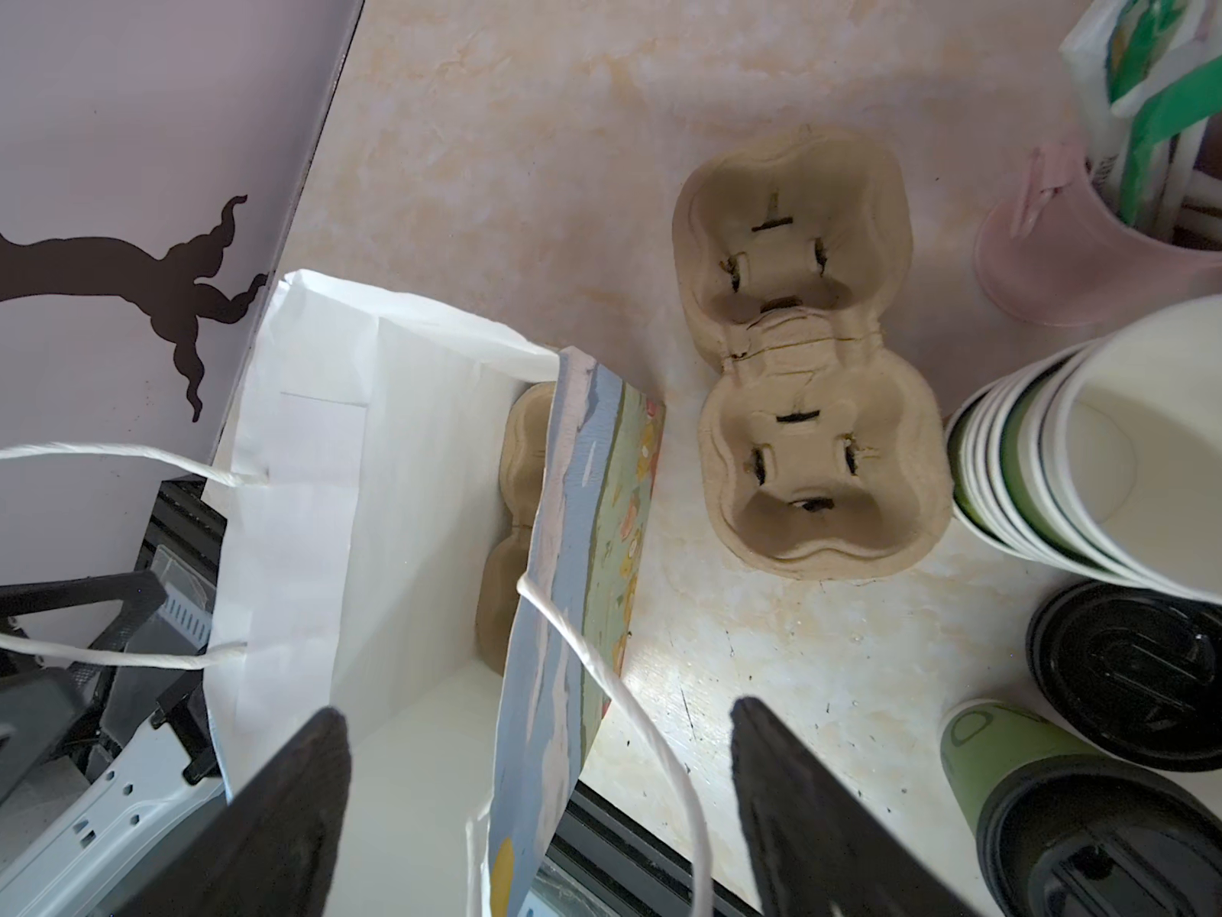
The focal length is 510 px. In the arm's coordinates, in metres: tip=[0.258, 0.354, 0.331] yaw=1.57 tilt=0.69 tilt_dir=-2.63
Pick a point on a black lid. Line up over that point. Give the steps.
Black lid: pixel (1130, 660)
Where the gripper would land: (699, 568)
Offset right in the picture ≈ 0.229 m
Offset up in the picture ≈ -0.036 m
Picture right, in the arm's axes = (cos(yaw), sin(yaw)) = (cos(1.57), sin(1.57)) = (0.001, 1.000)
Picture up, in the arm's axes = (-sin(yaw), cos(yaw)) = (-1.000, 0.001)
Move = offset right × picture right + offset up × picture up = 0.229 × (0.001, 1.000) + (-0.036) × (-1.000, 0.001) = (0.036, 0.229) m
Goal = tip + move = (0.258, 0.354) + (0.036, 0.229) = (0.294, 0.583) m
Length of the move = √(0.036² + 0.229²) = 0.232 m
Lined up before moving (within 0.02 m)? 0.232 ≥ 0.02, so no
